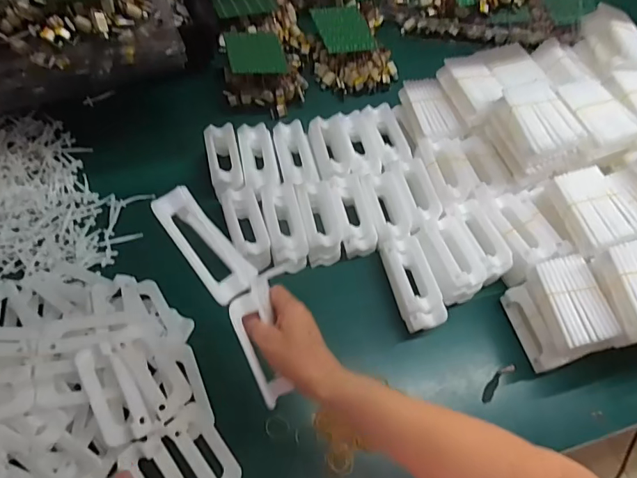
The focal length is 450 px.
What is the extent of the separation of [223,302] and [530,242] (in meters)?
0.469

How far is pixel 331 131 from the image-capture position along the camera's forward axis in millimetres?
790

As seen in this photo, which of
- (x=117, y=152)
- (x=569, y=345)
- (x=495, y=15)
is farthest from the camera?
(x=495, y=15)

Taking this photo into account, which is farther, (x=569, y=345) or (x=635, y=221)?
(x=635, y=221)

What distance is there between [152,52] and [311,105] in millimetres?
306

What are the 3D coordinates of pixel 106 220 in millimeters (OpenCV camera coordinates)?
(-342, -30, 711)

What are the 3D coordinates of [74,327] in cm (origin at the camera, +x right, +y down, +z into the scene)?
(-31.0, 11.2, 55.8)

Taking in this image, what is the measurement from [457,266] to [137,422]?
1.498 ft

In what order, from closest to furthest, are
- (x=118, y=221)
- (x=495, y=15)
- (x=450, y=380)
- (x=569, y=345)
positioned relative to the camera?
(x=569, y=345) < (x=450, y=380) < (x=118, y=221) < (x=495, y=15)

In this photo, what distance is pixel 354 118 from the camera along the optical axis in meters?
0.813

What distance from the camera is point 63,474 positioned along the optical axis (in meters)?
0.491

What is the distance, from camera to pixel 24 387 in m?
0.486

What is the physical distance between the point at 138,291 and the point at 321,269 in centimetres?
27.1

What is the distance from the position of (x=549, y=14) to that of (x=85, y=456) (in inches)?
47.77

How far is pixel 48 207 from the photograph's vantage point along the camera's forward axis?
70.1 centimetres

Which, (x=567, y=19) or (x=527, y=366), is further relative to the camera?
(x=567, y=19)

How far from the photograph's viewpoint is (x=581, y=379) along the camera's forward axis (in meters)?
0.627

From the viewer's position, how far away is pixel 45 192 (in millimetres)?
712

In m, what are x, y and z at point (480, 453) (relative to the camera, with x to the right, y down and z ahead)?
(0.127, 0.168, 0.357)

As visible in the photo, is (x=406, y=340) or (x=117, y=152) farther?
(x=117, y=152)

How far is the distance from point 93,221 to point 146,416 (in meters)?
0.349

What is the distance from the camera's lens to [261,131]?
2.530 ft

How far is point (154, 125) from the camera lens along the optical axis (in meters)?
0.931
